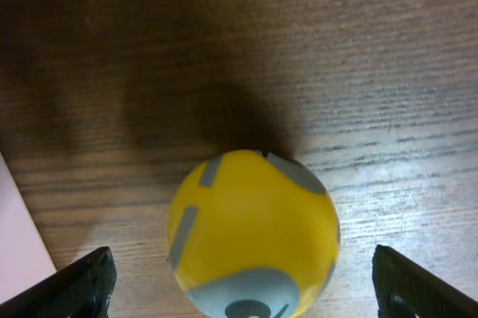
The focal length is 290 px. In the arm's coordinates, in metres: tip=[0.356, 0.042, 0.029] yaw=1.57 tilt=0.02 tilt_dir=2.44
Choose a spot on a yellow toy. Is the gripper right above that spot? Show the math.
Yellow toy: pixel (253, 224)
Going straight down, the gripper lands at: (235, 263)
Offset right in the picture ≈ 0.004 m
Offset up in the picture ≈ 0.022 m
Picture right, in the arm's axes = (cos(yaw), sin(yaw)) = (cos(1.57), sin(1.57)) = (0.001, 1.000)
Picture up, in the arm's axes = (-sin(yaw), cos(yaw)) = (-1.000, 0.001)
Move = offset right × picture right + offset up × picture up = 0.004 × (0.001, 1.000) + 0.022 × (-1.000, 0.001) = (-0.022, 0.004) m
Goal = tip + move = (0.356, 0.042) + (-0.022, 0.004) = (0.334, 0.046) m
Length of the move = √((-0.022)² + 0.004²) = 0.022 m
Lined up (within 0.02 m)? 0.022 ≥ 0.02, so no
